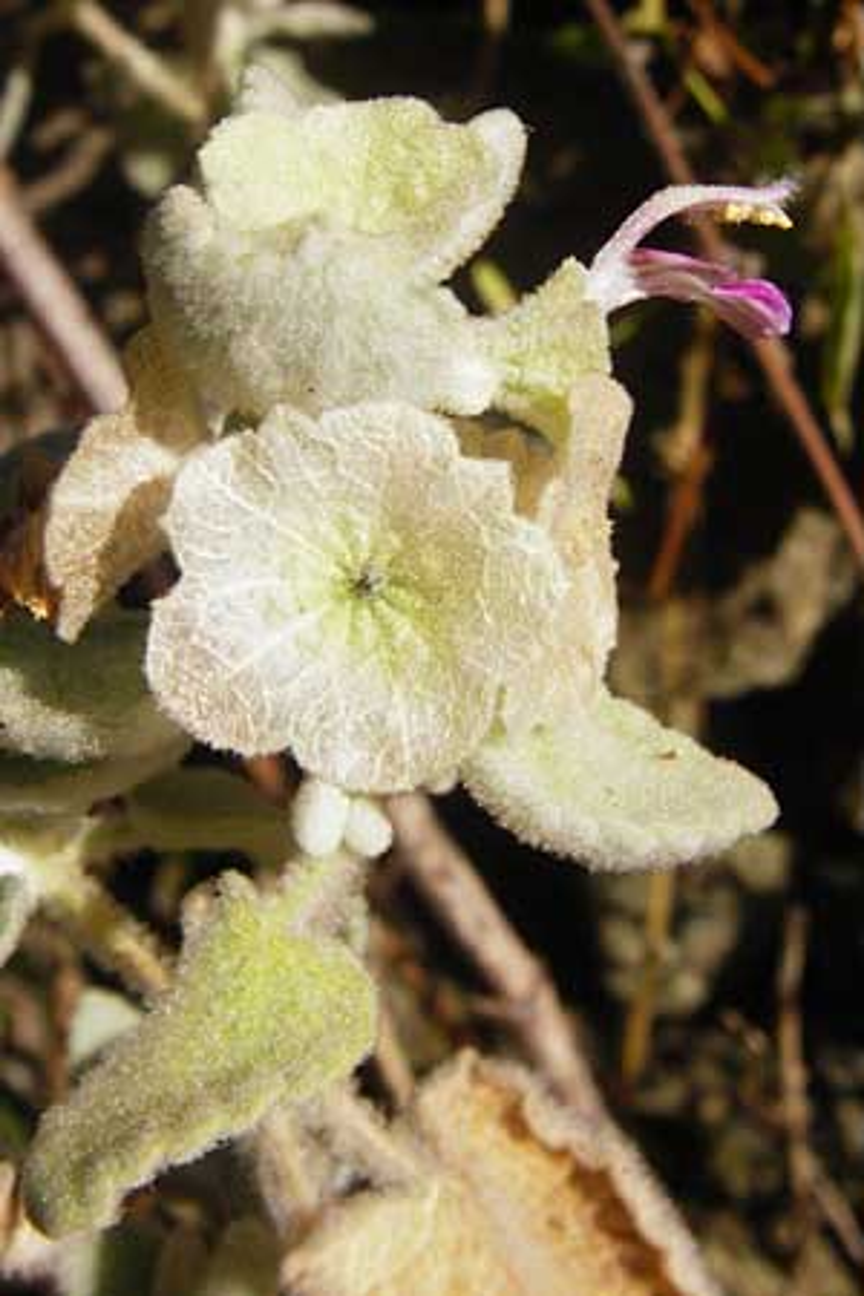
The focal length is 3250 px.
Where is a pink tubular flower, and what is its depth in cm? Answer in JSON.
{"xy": [695, 272], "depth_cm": 15.4}
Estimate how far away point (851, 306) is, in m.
0.219
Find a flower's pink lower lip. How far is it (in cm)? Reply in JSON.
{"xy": [712, 292], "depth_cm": 15.3}
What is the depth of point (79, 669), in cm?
15.4
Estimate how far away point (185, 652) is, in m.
0.147
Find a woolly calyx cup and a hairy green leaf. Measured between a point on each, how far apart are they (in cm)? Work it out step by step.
Woolly calyx cup: at (349, 597), depth ~ 14.9 cm
Hairy green leaf: at (205, 1055), depth ~ 15.0 cm
Offset in the image plane ~ 2.2 cm
Depth offset = 15.0 - 14.9 = 0.1 cm
Distance = sqrt(offset in the image plane**2 + depth offset**2) = sqrt(2.2**2 + 0.1**2) = 2.2 cm
